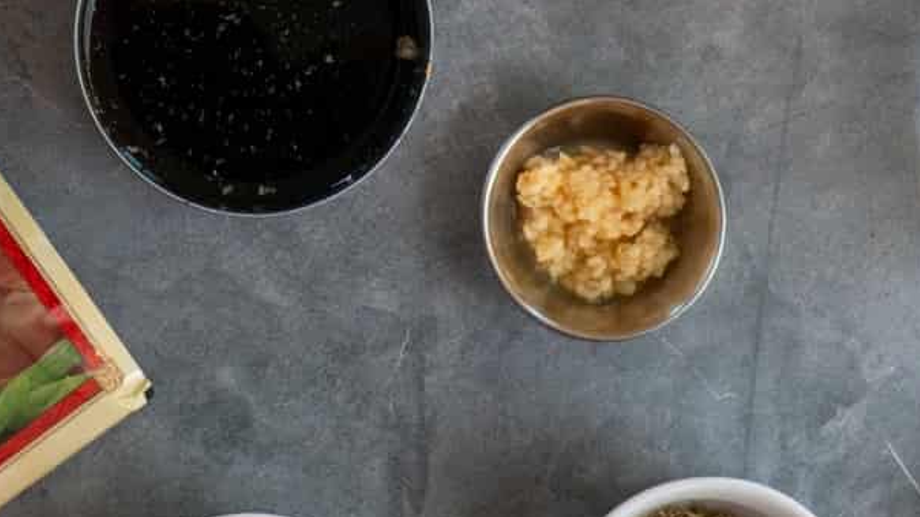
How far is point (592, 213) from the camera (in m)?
0.656
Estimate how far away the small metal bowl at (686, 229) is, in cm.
66.1
